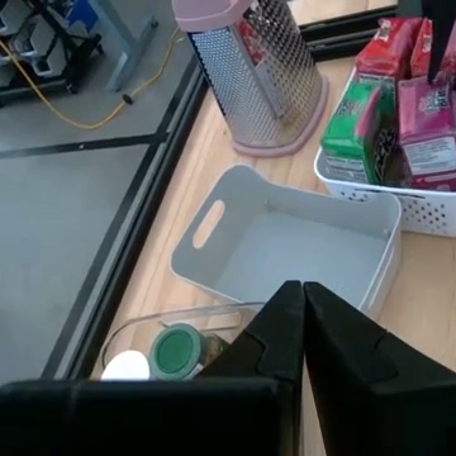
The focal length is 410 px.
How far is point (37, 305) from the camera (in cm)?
183.8
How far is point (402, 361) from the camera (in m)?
0.064
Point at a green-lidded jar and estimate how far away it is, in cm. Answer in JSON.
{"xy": [185, 348], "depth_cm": 30.7}
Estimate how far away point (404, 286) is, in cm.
38.5
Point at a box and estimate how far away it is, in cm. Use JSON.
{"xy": [428, 103], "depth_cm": 32.6}
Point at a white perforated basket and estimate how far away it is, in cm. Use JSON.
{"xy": [438, 210], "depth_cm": 35.7}
